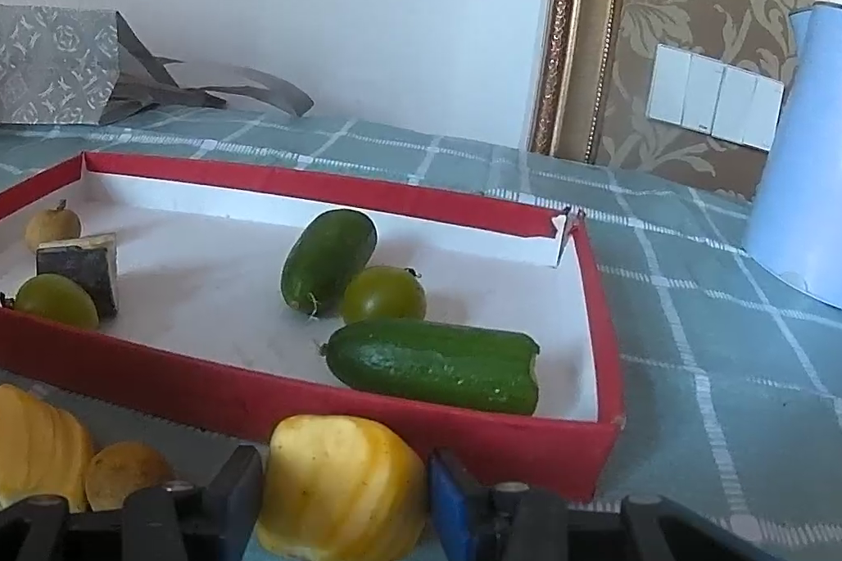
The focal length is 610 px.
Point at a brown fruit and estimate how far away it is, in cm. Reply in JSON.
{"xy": [119, 470], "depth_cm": 15.9}
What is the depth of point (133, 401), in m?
0.207
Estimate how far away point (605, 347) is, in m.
0.217
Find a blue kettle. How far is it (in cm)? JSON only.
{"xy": [834, 226], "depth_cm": 34.6}
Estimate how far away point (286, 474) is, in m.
0.132
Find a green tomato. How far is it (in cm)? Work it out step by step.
Position in the image: (383, 289)
Edges: (343, 295), (423, 291)
Size in the image = √((423 - 343)² + (295 - 291)²) = 80 px
Real size ≈ 3.3 cm
Distance = focal length × real size / size in the image = 610 × 3.3 / 80 = 25.2 cm
